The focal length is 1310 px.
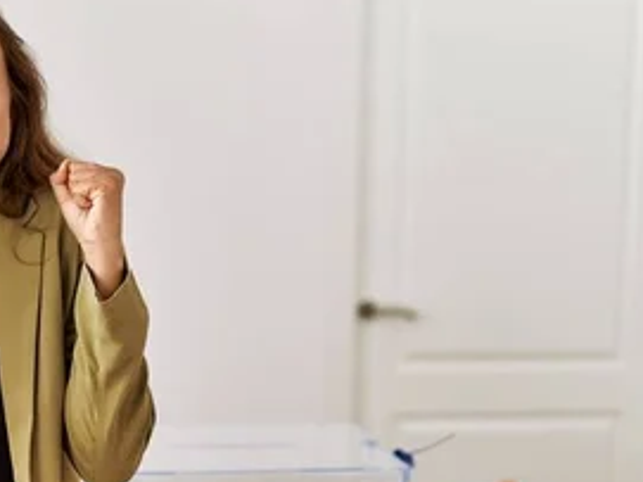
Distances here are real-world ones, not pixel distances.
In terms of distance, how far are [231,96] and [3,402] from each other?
6.98ft

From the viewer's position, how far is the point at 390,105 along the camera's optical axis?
3362mm

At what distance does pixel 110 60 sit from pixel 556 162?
1191 millimetres

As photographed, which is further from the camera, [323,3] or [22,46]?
[323,3]

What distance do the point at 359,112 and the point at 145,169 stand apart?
56 cm

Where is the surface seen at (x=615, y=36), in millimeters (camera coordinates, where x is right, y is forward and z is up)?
(753, 3520, 524)

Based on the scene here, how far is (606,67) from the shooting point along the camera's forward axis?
352 cm

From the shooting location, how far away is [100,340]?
1119 millimetres

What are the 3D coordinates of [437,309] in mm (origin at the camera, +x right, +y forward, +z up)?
(299, 3446, -180)

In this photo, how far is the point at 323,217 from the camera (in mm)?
3306

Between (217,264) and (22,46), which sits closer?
(22,46)

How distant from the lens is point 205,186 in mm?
3210

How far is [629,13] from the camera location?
11.6 feet

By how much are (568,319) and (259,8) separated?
1159 millimetres

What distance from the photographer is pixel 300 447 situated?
165 cm

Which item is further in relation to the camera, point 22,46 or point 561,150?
point 561,150

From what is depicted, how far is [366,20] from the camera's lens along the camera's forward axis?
10.9ft

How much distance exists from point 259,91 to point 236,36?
0.47 feet

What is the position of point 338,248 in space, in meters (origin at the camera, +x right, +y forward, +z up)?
(0.04, 3.32, -0.02)

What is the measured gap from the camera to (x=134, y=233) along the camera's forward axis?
10.4 ft

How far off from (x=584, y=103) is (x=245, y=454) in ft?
7.01
